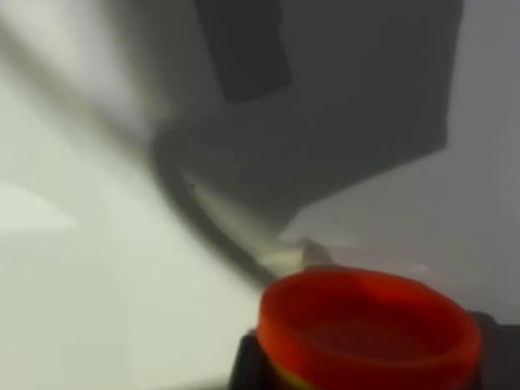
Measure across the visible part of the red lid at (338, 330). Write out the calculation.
True span ≈ 5.0 cm
Edge pixels: (259, 313), (476, 360)
Apparent span = sqrt((476 - 259)^2 + (360 - 313)^2) = 222 px
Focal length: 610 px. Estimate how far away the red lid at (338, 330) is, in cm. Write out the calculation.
Distance from the camera = focal length * true span / apparent span = 610 * 5.0 / 222 = 13.7 cm
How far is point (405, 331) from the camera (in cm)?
15.1
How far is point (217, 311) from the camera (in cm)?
17.6
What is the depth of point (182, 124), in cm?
16.4
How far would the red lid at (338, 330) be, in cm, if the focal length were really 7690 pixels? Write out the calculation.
Distance from the camera = focal length * true span / apparent span = 7690 * 5.0 / 222 = 173.2 cm
